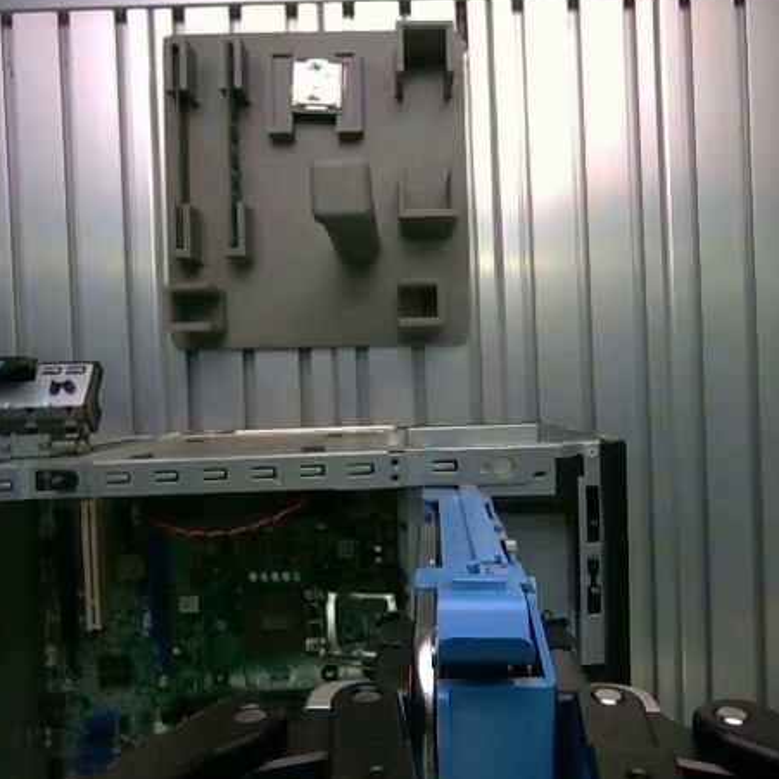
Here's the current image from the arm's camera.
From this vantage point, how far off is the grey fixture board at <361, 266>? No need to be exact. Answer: ~47 centimetres
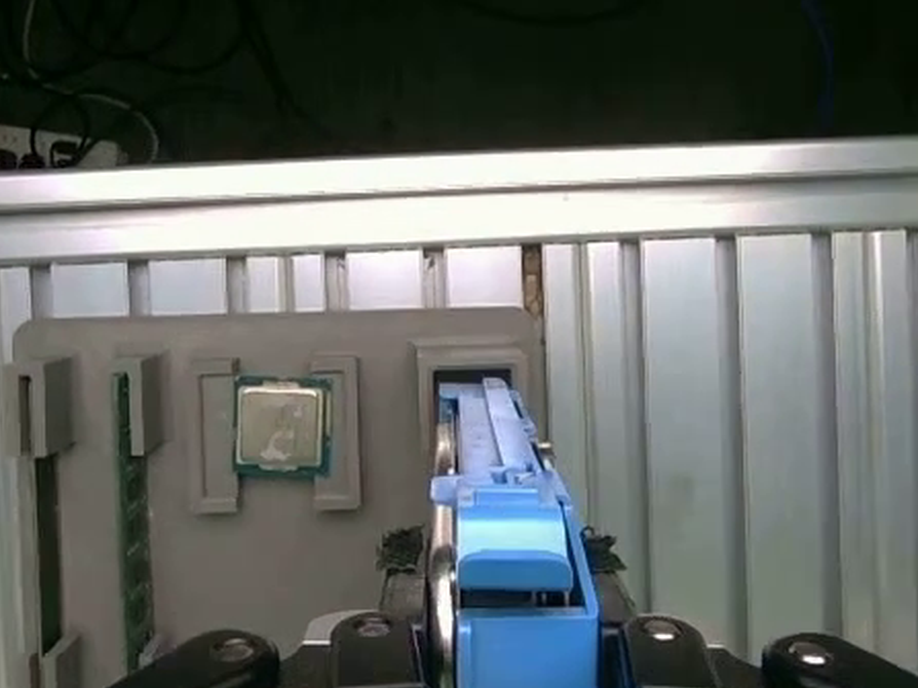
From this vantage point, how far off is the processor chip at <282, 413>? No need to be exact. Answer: ~31 centimetres
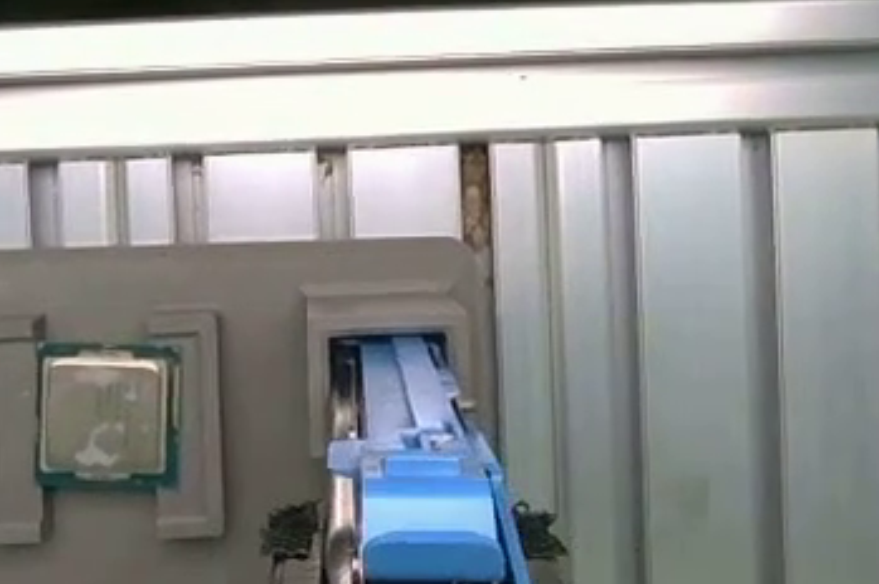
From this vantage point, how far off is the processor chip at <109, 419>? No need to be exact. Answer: ~25 centimetres
